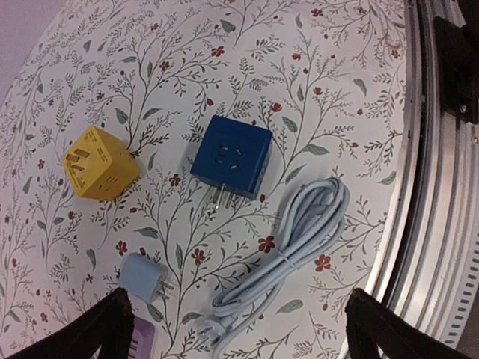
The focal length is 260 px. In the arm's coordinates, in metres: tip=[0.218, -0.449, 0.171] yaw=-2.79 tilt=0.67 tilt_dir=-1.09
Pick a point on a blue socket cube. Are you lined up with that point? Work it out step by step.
Blue socket cube: at (232, 158)
Where the gripper would land if it went straight down: (254, 262)
Gap right in the image ~ -0.016 m
Gap up in the image ~ 0.093 m
Image right, in the arm's axes = (cos(yaw), sin(yaw)) = (cos(-2.79), sin(-2.79)) = (-0.939, -0.344)
Image up, in the arm's axes = (-sin(yaw), cos(yaw)) = (0.344, -0.939)
Move = gap right * image right + gap up * image up = -0.016 * (-0.939, -0.344) + 0.093 * (0.344, -0.939) = (0.047, -0.082) m
New position = tip + move = (0.218, -0.449) + (0.047, -0.082) = (0.265, -0.531) m
Length of the move = sqrt(0.047**2 + (-0.082)**2) = 0.095 m
Lined up (within 0.02 m)? 0.095 >= 0.02, so no
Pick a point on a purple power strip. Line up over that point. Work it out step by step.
Purple power strip: at (144, 332)
Where the gripper would land if it went straight down: (254, 262)
Gap right in the image ~ -0.116 m
Gap up in the image ~ -0.084 m
Image right, in the arm's axes = (cos(yaw), sin(yaw)) = (cos(-2.79), sin(-2.79)) = (-0.939, -0.344)
Image up, in the arm's axes = (-sin(yaw), cos(yaw)) = (0.344, -0.939)
Move = gap right * image right + gap up * image up = -0.116 * (-0.939, -0.344) + (-0.084) * (0.344, -0.939) = (0.080, 0.119) m
New position = tip + move = (0.218, -0.449) + (0.080, 0.119) = (0.298, -0.330) m
Length of the move = sqrt(0.080**2 + 0.119**2) = 0.143 m
Lined up before moving (within 0.02 m)? 0.143 >= 0.02, so no
